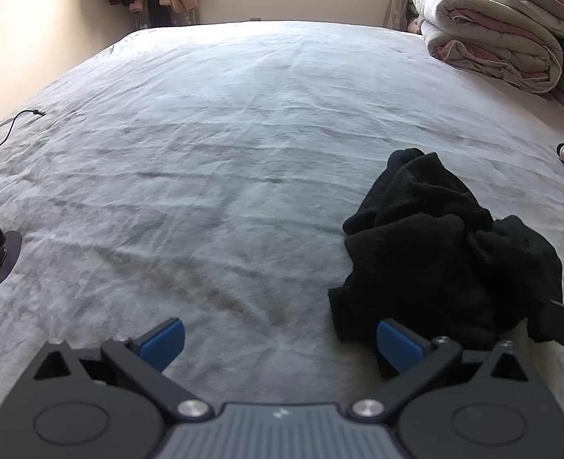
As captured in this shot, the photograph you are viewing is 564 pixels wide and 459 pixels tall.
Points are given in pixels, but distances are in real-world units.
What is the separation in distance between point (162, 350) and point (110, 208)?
227 mm

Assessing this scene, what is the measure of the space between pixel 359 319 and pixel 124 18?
2666 mm

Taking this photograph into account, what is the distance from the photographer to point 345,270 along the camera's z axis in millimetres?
224

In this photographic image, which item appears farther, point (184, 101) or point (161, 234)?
point (184, 101)

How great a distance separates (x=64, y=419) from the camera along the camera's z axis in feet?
0.142

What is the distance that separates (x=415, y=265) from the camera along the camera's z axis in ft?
0.534

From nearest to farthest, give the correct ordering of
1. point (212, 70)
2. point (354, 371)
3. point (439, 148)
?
point (354, 371) → point (439, 148) → point (212, 70)

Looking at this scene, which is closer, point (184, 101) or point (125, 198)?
point (125, 198)

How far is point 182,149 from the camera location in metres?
0.350

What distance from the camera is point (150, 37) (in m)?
1.072

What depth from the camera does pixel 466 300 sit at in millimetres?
152

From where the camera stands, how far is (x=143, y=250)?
9.42 inches

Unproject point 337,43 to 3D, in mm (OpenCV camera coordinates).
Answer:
(164, -560, 762)

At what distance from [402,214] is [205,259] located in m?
0.153

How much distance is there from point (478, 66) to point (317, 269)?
0.908 m

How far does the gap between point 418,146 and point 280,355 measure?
1.024ft

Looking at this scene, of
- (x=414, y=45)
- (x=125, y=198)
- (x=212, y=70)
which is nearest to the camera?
(x=125, y=198)

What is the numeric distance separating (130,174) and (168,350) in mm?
270

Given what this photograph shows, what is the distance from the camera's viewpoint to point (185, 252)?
0.779 ft

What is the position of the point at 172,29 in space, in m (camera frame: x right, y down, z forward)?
(-0.543, -1.016, 1.183)

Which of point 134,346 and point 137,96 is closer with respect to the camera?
point 134,346

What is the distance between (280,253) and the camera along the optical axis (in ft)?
0.777

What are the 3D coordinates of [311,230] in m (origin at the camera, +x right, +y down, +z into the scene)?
(0.024, 0.001, 0.252)
